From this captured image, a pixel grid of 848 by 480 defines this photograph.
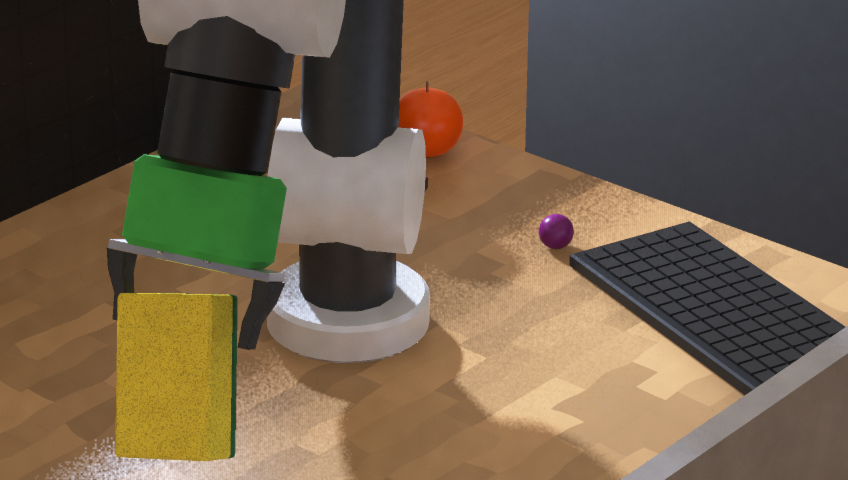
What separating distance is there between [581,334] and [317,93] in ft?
1.026

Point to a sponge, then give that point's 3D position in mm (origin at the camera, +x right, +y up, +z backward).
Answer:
[176, 376], at (-157, -87, -1791)

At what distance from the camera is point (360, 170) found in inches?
89.91

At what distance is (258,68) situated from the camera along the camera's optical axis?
1.767 meters

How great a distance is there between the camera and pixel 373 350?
2333 millimetres

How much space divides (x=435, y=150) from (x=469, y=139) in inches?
2.76

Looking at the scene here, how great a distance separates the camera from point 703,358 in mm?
2335

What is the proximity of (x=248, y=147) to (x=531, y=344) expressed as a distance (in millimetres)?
643

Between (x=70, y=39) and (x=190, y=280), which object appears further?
(x=70, y=39)

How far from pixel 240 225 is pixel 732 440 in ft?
1.097

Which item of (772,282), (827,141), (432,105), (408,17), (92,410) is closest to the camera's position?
(92,410)

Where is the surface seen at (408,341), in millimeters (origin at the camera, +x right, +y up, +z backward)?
(-13, -85, -2352)

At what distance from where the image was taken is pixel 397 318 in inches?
91.99

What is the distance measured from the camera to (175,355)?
179.2 centimetres

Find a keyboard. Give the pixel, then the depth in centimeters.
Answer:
[709, 302], 240.1 centimeters

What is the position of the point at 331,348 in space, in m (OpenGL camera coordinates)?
(-0.076, -0.089, -2.329)

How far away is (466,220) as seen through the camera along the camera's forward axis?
2572mm

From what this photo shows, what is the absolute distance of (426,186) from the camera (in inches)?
103.35

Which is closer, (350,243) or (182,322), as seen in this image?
(182,322)
